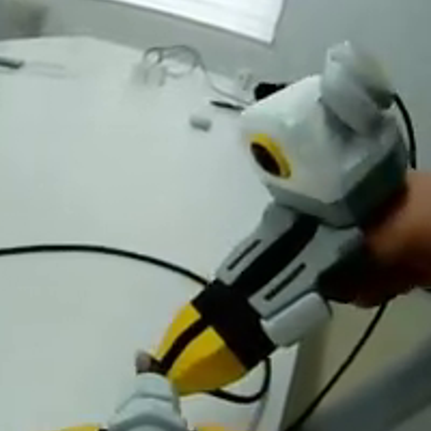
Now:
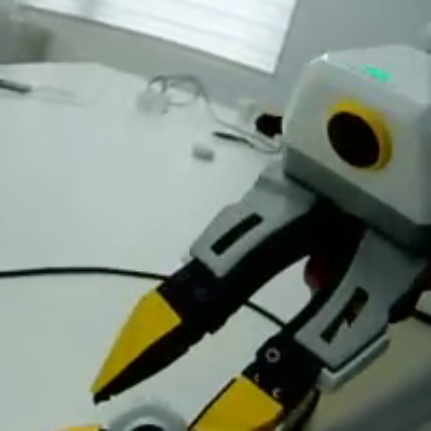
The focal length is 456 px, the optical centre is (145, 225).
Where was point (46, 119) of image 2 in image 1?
[38, 94]
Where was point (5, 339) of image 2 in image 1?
out of view
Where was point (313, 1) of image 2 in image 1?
out of view
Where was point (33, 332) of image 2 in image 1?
[26, 312]
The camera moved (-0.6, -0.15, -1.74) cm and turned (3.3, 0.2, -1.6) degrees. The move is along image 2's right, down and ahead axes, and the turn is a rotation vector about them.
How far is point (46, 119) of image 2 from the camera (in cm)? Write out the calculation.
Match in image 1: (38, 94)
Lens distortion: too large to triangulate
Depth ≈ 105.2 cm
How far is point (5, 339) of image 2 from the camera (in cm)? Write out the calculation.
Match in image 1: out of view, so can't triangulate
Depth ≈ 38.9 cm
